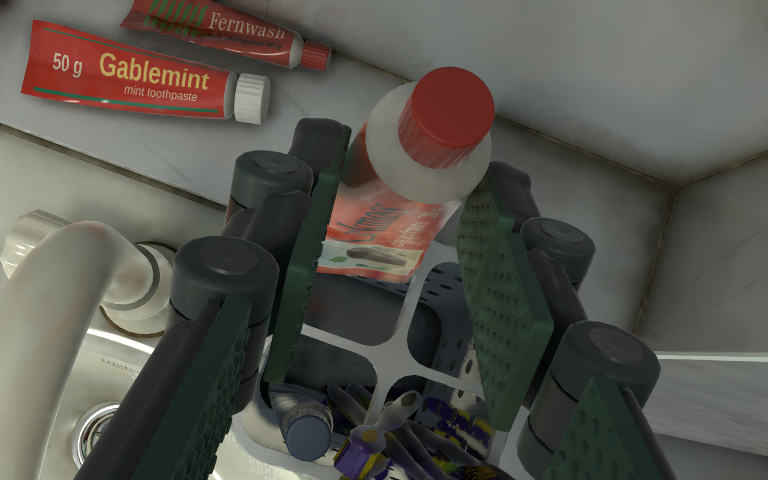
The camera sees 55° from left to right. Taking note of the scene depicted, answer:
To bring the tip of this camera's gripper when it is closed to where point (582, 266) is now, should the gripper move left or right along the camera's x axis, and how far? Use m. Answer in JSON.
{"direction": "right", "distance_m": 0.035}

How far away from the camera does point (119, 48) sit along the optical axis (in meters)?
0.41

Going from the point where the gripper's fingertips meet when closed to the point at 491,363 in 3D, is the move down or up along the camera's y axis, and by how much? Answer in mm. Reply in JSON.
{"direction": "down", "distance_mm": 27}

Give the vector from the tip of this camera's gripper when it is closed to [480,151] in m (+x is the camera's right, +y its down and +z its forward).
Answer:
(0.017, -0.015, -0.006)

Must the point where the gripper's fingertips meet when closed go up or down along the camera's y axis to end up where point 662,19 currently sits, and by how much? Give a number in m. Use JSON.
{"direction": "up", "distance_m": 0.089}

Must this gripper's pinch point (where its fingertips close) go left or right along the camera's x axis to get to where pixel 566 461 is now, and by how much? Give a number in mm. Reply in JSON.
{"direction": "right", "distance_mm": 23}

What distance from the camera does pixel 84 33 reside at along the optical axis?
414mm

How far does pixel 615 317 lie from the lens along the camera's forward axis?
45.6cm

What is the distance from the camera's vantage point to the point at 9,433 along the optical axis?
0.21 m

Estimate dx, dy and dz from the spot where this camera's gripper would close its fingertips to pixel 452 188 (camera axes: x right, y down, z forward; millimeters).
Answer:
(10, -7, -9)

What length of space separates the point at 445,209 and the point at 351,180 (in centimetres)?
2.4

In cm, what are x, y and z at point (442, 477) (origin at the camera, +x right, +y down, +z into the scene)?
(2.4, 9.7, 30.2)

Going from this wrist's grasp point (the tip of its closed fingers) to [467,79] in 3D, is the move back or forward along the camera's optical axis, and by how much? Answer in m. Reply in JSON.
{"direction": "back", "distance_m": 0.024}

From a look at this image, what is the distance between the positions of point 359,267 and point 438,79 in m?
0.16

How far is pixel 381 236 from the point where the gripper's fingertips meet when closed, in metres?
0.07

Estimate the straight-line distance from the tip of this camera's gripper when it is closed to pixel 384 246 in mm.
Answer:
86

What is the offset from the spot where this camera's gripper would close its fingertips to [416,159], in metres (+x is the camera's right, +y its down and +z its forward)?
(0.002, -0.013, -0.015)

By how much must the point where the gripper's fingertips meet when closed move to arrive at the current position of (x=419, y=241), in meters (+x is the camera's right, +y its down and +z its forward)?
(0.007, 0.005, 0.067)

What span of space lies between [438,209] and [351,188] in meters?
0.02

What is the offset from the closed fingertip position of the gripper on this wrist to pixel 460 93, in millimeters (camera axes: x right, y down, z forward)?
(10, -25, -25)
